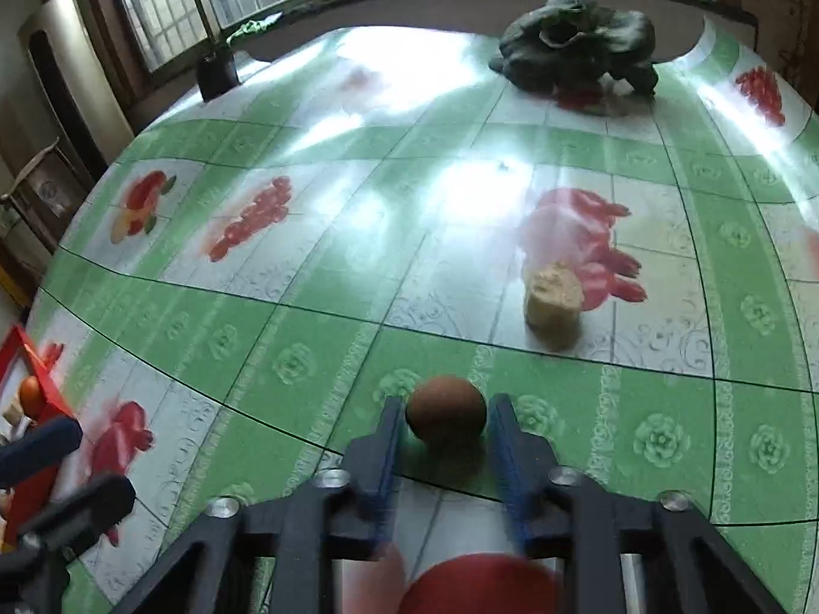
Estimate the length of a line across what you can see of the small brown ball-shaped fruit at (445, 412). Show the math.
Actual size ≈ 2.2 cm
Edge pixels: (440, 376), (450, 443)
Apparent size = sqrt((450 - 440)^2 + (443 - 376)^2) = 68 px
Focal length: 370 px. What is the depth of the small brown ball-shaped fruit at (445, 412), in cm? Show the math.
Distance = focal length * actual size / apparent size = 370 * 2.2 / 68 = 12.0 cm
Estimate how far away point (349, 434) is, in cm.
13.1
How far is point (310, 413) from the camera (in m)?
0.139
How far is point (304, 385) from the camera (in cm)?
14.7
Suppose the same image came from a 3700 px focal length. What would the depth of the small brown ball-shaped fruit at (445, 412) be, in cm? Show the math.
Distance = focal length * actual size / apparent size = 3700 * 2.2 / 68 = 119.7 cm
